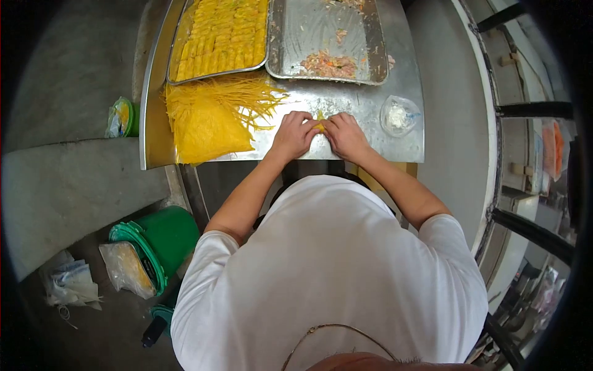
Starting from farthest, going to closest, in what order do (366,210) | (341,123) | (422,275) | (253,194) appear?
(341,123)
(253,194)
(366,210)
(422,275)

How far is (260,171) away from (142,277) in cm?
79.7

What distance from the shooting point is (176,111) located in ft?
1.588

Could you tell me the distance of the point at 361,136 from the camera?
451 millimetres

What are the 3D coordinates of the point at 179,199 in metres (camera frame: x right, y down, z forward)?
(-0.800, 0.107, 1.167)

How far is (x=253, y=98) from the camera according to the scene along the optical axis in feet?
1.646

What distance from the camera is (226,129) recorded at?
52.0cm

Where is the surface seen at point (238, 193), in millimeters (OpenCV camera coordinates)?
(-117, 19, 404)

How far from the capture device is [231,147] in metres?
0.536

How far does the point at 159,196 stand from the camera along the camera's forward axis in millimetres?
1053

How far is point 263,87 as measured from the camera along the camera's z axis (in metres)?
0.499

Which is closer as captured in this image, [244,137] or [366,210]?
[366,210]

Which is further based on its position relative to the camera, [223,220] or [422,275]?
[223,220]

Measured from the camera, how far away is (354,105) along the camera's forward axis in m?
0.506

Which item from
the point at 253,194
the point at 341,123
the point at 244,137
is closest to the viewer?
the point at 253,194

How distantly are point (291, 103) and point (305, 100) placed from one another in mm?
41

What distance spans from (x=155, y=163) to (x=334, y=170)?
1076 millimetres

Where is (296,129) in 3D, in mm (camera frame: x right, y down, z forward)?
(10, -137, 463)

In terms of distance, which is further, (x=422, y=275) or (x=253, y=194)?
(x=253, y=194)

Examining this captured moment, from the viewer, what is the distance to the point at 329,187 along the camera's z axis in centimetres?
36.3

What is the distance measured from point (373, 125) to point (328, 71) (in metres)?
0.204

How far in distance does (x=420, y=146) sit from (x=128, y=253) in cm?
122.5

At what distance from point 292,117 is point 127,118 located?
1.107 metres
